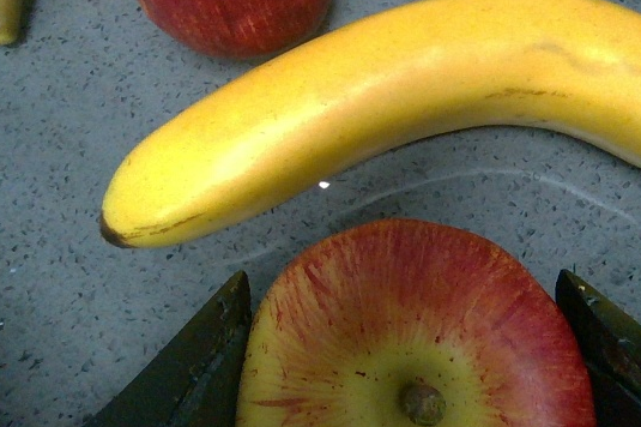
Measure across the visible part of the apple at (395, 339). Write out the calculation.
Actual span ≈ 5.4 cm
Edges: (251, 339), (574, 339)
Span in pixels = 574 - 251 = 323 px
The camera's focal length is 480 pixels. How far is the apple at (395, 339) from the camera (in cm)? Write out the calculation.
Distance = focal length × actual span / span in pixels = 480 × 5.4 / 323 = 8.0 cm
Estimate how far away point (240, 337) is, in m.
0.081
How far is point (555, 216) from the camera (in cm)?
15.0
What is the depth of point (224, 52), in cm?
15.1
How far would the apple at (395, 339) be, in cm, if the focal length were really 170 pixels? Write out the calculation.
Distance = focal length × actual span / span in pixels = 170 × 5.4 / 323 = 2.8 cm
